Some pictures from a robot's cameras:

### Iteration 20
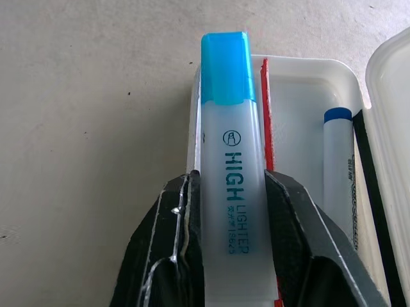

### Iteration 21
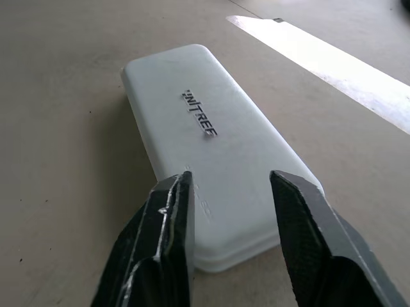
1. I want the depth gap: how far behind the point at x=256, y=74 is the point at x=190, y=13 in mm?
My estimate is 97 mm.
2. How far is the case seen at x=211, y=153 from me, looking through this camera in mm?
Close to 142 mm.
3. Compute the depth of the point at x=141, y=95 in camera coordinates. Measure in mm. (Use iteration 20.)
Approximately 141 mm.
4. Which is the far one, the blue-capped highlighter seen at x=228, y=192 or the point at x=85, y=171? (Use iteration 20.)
The point at x=85, y=171 is the farther one.
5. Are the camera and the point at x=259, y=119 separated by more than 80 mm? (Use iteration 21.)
yes
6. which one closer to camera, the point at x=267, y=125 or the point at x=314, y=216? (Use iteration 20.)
Going with the point at x=314, y=216.
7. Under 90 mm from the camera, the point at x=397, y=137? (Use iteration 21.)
no
